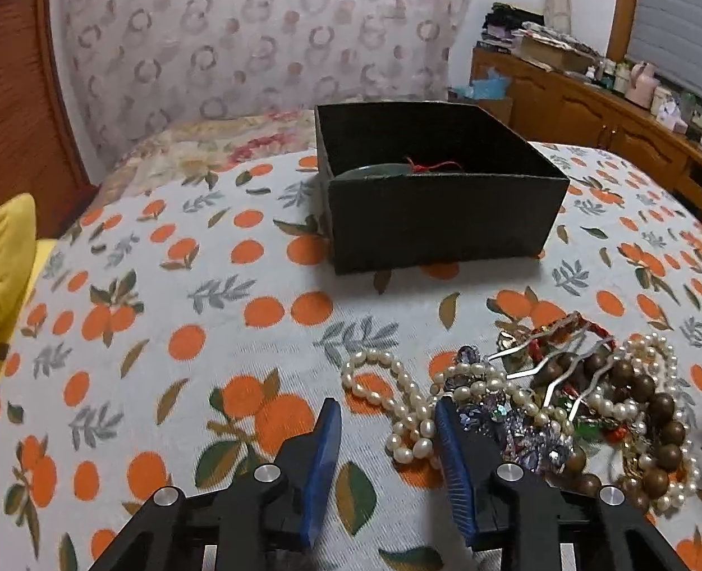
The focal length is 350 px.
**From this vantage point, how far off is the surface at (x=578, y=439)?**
112 millimeters.

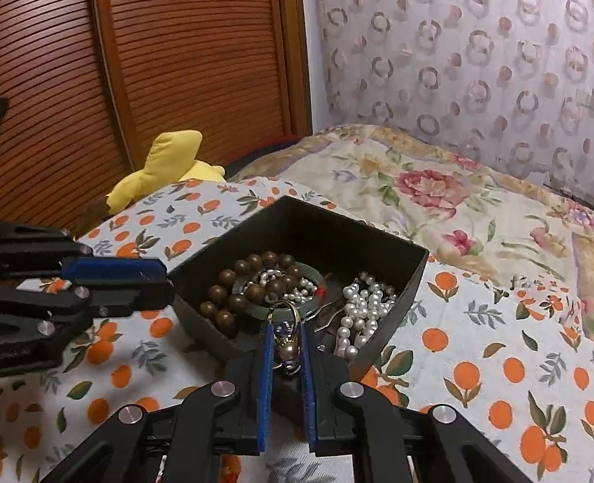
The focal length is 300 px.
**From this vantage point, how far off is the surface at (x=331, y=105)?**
2114 millimeters.

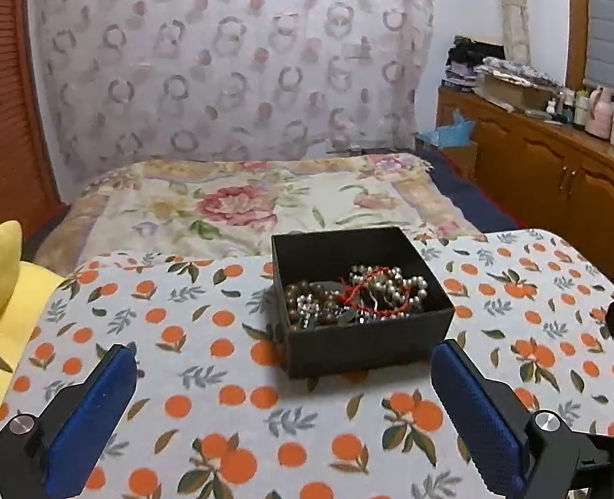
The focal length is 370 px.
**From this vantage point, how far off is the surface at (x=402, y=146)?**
2254 millimeters.

